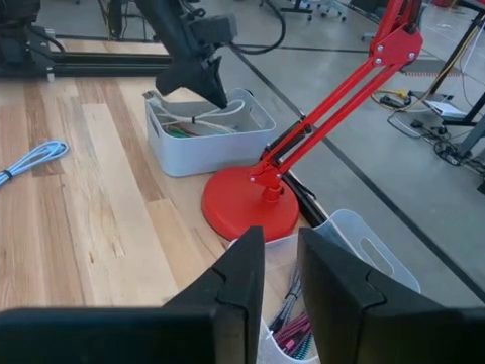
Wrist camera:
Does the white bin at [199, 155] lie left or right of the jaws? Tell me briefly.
Looks like left.
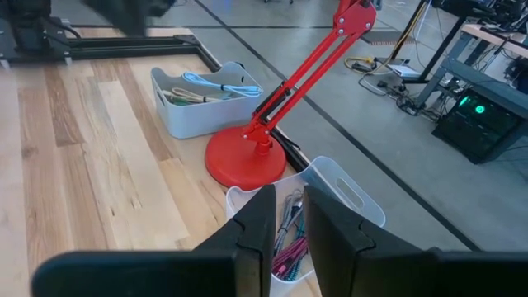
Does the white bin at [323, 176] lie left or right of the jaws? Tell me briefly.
Looks like right.
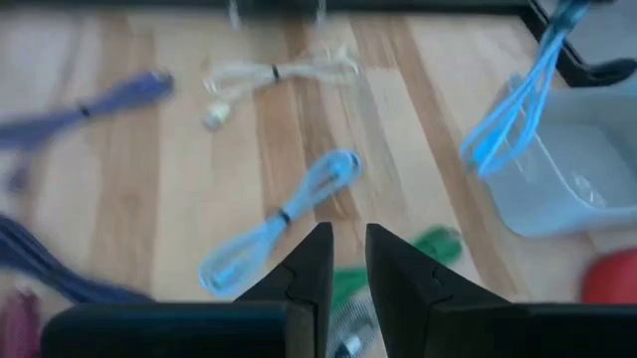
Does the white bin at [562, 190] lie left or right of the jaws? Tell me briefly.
Looks like right.
